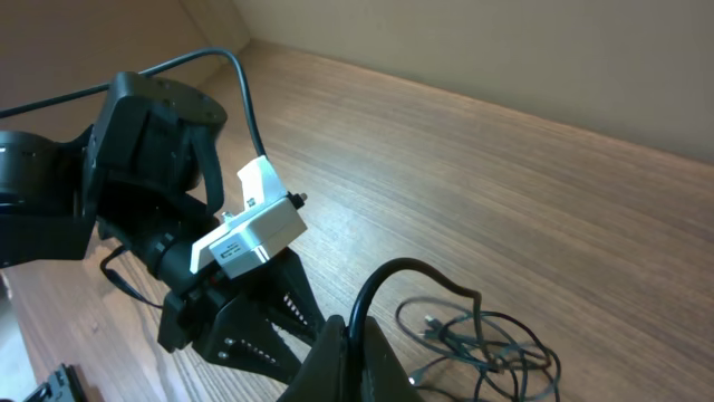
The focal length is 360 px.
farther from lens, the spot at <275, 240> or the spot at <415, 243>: spot at <415, 243>
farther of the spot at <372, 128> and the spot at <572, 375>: spot at <372, 128>
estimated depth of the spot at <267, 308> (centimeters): 27.9
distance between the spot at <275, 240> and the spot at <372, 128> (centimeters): 46.6
